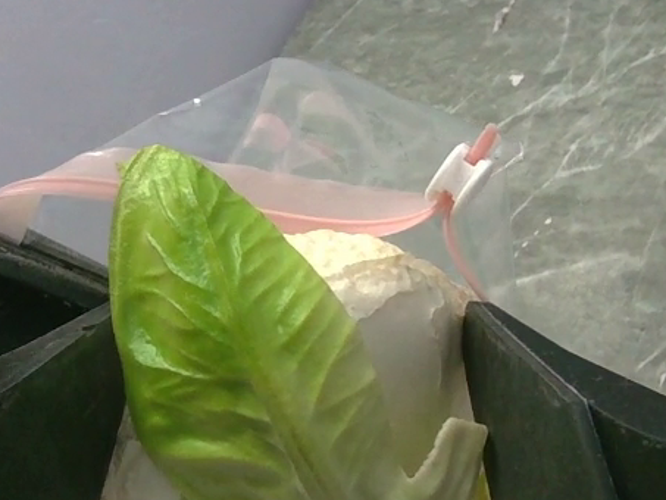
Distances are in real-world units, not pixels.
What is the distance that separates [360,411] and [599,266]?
307mm

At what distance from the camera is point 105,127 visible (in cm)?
63.8

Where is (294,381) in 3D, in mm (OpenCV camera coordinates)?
(-7, 23, 112)

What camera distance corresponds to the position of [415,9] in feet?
2.019

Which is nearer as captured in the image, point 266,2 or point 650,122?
point 650,122

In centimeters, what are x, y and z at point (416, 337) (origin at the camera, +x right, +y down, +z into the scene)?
(1.7, 1.8, 12.9)

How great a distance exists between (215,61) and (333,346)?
645 mm

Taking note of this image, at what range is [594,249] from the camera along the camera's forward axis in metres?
0.388

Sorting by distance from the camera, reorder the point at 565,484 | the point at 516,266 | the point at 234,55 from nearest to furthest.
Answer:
the point at 565,484
the point at 516,266
the point at 234,55

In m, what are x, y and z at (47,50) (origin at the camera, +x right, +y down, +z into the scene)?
(-0.267, -0.186, 0.586)

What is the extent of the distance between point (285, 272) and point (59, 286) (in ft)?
0.178

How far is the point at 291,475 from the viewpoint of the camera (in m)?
0.113

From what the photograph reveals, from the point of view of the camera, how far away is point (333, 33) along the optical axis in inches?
26.92

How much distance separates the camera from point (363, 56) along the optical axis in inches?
24.65

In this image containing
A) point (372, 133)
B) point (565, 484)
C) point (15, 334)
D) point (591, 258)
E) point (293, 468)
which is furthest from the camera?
point (372, 133)

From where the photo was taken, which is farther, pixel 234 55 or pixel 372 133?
pixel 234 55

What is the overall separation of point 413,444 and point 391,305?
2.8cm

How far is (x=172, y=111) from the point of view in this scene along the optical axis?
681 millimetres

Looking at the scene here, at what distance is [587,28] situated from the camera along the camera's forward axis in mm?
475

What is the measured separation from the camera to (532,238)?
0.417 meters

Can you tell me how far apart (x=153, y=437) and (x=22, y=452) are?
0.027 m

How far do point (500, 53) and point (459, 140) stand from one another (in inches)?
3.39
